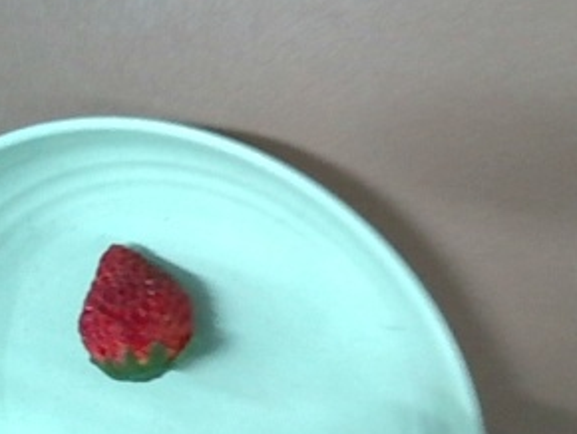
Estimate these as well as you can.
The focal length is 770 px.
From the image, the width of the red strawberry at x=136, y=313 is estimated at 0.030 meters.
